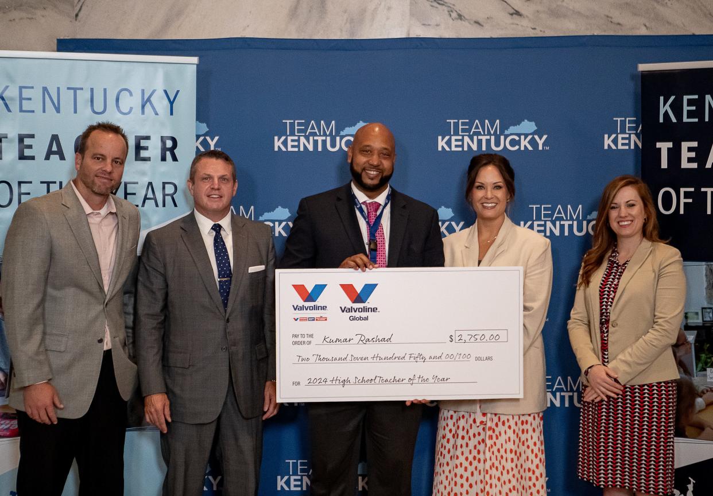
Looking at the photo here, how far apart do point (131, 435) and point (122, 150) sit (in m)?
1.47

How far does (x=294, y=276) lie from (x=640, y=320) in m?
1.55

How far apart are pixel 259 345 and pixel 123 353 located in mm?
568

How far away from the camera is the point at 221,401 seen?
255 cm

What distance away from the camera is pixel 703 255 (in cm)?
314

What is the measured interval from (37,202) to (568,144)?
2696 mm

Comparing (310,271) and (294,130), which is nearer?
(310,271)

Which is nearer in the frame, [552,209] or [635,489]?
[635,489]

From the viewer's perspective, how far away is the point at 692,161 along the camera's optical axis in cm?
315

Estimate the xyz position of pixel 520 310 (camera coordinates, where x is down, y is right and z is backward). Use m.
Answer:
(0.27, 0.70, -2.53)

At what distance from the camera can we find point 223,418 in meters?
2.61

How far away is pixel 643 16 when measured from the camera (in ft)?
11.3

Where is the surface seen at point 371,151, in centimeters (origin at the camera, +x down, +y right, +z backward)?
(-43, 7, -270)

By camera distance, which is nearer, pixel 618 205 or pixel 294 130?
pixel 618 205

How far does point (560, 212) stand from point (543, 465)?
142 cm

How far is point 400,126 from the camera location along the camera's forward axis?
11.1 ft

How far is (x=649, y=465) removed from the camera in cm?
261

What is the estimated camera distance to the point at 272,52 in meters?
3.36

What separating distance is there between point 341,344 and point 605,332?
4.01ft

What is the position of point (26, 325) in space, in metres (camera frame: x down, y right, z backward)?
(0.30, -1.28, -2.31)

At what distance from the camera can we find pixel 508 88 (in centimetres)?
337
